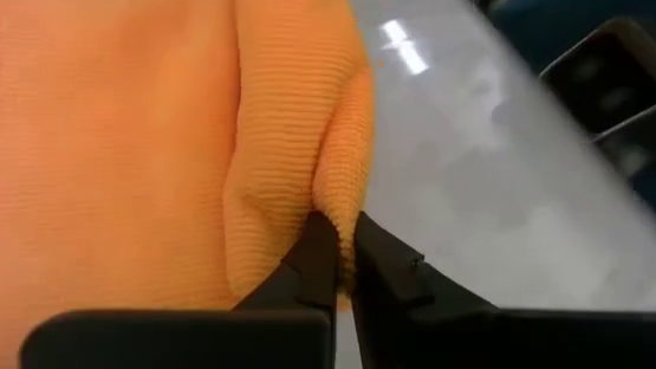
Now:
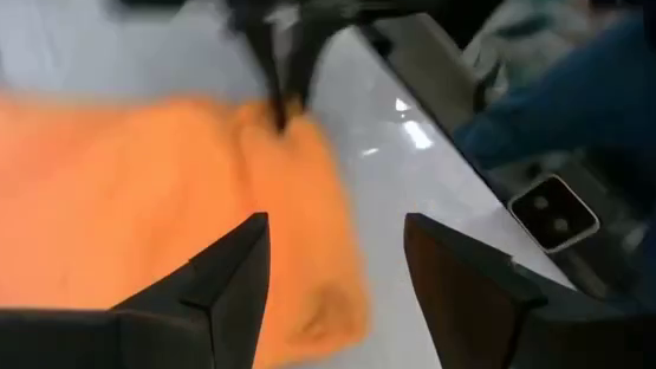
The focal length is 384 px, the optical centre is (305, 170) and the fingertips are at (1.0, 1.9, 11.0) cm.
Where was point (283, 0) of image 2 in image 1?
out of view
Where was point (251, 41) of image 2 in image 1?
out of view
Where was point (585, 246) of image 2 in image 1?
[649, 128]
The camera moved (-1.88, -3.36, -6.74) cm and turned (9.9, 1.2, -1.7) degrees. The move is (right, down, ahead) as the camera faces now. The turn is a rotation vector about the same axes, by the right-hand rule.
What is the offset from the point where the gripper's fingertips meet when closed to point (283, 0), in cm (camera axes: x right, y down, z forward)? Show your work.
Match in image 1: out of view, so can't triangulate
Depth by eye: about 21.5 cm
Right of the camera = (x - centre x) * depth / focal length = (283 - 305) * 21.5 / 384 = -1.2 cm
Down from the camera = (y - centre y) * depth / focal length = (0 - 170) * 21.5 / 384 = -9.5 cm
From the fingertips = (right, down, depth) - fingertips = (-1.2, -9.5, 21.5) - (1.0, 1.9, 11.0) = (-2.2, -11.4, 10.5) cm
If I closed now, would that point be between the fingertips? no
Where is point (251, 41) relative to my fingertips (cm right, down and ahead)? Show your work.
Match in image 1: out of view, so can't triangulate
Depth by eye: about 22.3 cm
Right of the camera = (x - centre x) * depth / focal length = (251 - 305) * 22.3 / 384 = -3.1 cm
Down from the camera = (y - centre y) * depth / focal length = (41 - 170) * 22.3 / 384 = -7.5 cm
From the fingertips = (right, down, depth) - fingertips = (-3.1, -7.5, 22.3) - (1.0, 1.9, 11.0) = (-4.1, -9.4, 11.3) cm
If I closed now, would that point be between the fingertips? no
